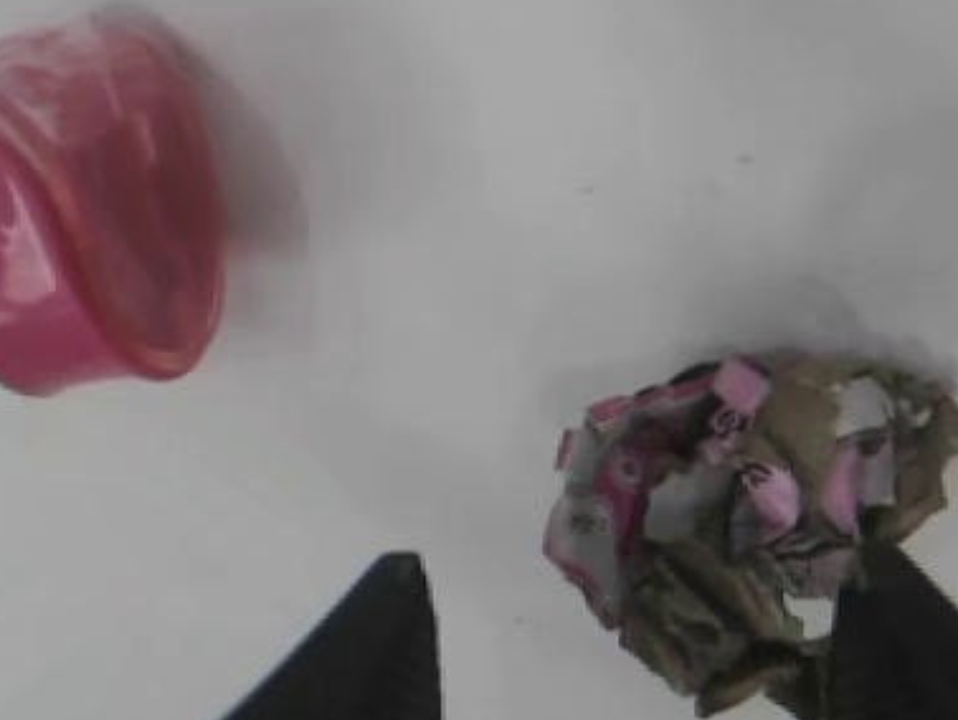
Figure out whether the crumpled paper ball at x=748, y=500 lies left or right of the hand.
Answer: right
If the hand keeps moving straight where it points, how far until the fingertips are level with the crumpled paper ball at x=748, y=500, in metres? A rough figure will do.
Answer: 0.03
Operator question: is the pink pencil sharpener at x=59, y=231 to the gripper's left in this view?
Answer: yes
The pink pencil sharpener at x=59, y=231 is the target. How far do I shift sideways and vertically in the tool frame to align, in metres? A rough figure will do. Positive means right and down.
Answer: (-0.06, -0.03)
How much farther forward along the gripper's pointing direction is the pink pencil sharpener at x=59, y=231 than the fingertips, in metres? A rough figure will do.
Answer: 0.02
